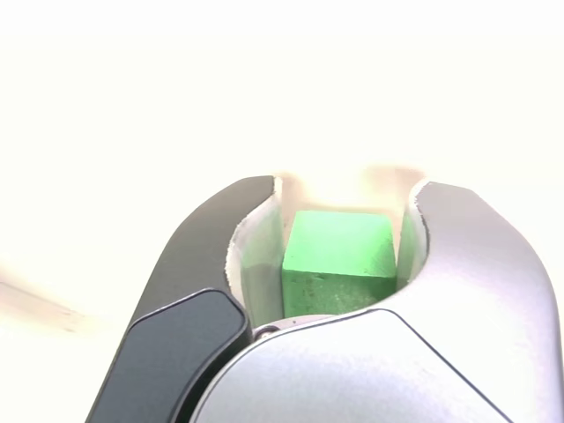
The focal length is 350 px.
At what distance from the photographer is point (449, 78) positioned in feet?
0.45

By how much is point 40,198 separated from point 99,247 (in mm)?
42

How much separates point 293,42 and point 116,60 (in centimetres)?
8.2

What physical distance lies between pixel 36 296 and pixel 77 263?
2.02 inches

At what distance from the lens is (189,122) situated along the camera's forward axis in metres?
0.17

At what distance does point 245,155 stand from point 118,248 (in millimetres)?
102

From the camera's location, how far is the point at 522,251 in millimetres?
70

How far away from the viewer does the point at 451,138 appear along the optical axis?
15.0 centimetres

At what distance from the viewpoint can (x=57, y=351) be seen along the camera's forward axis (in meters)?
0.26

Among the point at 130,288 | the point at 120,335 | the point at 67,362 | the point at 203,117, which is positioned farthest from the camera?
the point at 67,362

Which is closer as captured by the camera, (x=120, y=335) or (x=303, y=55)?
(x=303, y=55)

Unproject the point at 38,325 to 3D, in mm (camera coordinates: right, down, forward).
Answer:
(-177, 83, 250)

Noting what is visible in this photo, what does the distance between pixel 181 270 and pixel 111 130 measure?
125mm

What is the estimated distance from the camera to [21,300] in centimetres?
23.9

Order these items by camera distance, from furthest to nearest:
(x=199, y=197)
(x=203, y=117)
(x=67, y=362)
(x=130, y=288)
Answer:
(x=67, y=362) > (x=130, y=288) > (x=199, y=197) > (x=203, y=117)

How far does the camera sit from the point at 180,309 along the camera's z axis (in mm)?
70

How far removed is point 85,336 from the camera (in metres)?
0.25

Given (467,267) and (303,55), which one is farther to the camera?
(303,55)

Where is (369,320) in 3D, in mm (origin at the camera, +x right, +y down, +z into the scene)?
(16, 19, 59)

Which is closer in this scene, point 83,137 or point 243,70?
point 243,70

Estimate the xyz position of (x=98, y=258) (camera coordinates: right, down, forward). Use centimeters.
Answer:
(-11.2, 2.9, 21.2)

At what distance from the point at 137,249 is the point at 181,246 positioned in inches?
5.29

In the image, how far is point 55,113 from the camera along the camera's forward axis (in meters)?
0.17
